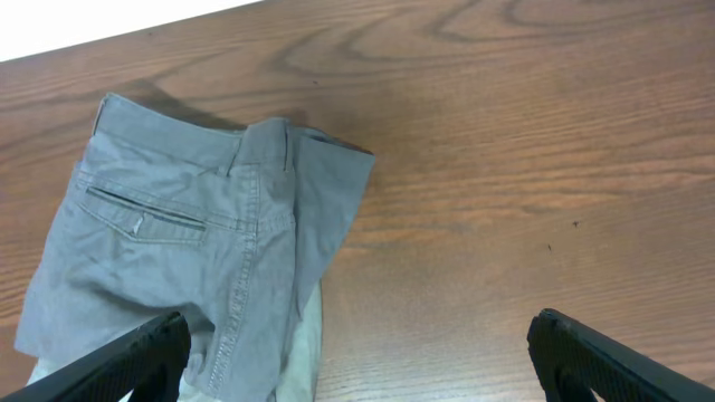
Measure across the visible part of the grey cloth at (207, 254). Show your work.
Real size ≈ 25.2 cm
Edges: (63, 201), (310, 293)
Size in pixels = √((310 - 63)² + (293 - 201)²) = 264 px
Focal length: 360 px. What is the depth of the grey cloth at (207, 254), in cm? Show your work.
Distance from the camera = focal length × real size / size in pixels = 360 × 25.2 / 264 = 34.4 cm
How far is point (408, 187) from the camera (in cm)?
40.2
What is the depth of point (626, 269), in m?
0.364
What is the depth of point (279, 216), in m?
0.320
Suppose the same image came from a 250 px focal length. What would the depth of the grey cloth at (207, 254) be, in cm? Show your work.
Distance from the camera = focal length × real size / size in pixels = 250 × 25.2 / 264 = 23.9 cm
